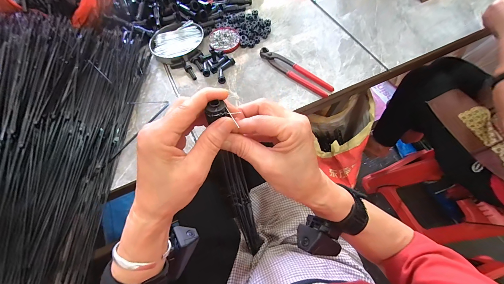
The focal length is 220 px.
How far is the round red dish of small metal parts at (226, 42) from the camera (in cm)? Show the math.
Edges: (208, 39), (239, 39)
Actual span parallel to the image plane ≈ 8.2 cm
Apparent span = 239 - 208 = 31 px
Distance from the camera = focal length · actual span / apparent span = 220 · 8.2 / 31 = 58.2 cm
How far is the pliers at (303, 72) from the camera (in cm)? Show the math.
Edges: (261, 48), (332, 92)
Actual span parallel to the image plane ≈ 20.4 cm
Apparent span = √((332 - 261)² + (92 - 48)²) = 84 px
Distance from the camera = focal length · actual span / apparent span = 220 · 20.4 / 84 = 53.4 cm
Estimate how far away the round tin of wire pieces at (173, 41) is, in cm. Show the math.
Edges: (151, 53), (201, 27)
Actual span parallel to the image plane ≈ 14.5 cm
Apparent span = √((201 - 151)² + (53 - 27)²) = 56 px
Distance from the camera = focal length · actual span / apparent span = 220 · 14.5 / 56 = 57.0 cm
